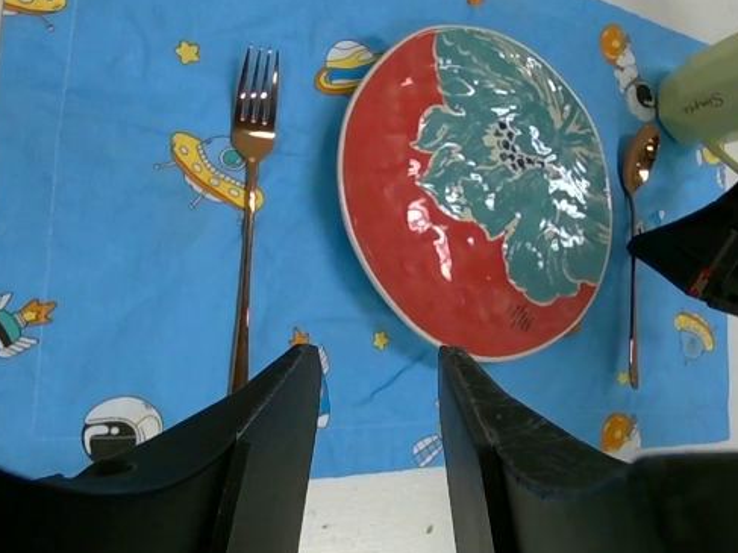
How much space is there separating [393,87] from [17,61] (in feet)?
0.639

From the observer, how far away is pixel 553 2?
451 millimetres

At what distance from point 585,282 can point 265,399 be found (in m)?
0.349

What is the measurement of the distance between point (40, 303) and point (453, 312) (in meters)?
0.222

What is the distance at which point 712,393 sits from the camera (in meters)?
0.494

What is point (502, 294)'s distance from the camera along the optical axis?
0.386 meters

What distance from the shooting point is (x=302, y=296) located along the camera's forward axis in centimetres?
33.8

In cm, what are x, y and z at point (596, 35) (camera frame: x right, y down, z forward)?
(18.2, -19.3, 46.9)

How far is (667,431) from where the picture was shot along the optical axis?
46.4cm

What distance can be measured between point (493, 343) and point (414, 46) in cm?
19.0

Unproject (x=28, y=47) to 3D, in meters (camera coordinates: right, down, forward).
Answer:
(-0.163, -0.109, 0.292)

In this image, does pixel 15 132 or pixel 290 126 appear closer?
pixel 15 132

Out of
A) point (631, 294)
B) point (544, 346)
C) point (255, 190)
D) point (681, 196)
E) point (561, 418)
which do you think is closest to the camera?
point (255, 190)

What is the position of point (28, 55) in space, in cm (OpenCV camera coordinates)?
(-16.3, -10.5, 29.2)

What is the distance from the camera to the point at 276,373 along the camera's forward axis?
120 mm

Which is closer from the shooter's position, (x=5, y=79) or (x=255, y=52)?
(x=5, y=79)

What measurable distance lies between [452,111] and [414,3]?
7.7 cm

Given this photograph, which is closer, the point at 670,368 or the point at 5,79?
the point at 5,79

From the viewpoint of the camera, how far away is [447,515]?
1.212 ft

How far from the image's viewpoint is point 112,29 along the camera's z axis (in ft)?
1.014

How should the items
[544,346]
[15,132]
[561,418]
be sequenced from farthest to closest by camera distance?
[561,418]
[544,346]
[15,132]

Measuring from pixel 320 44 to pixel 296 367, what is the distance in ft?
0.924

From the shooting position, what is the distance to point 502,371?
0.395 metres
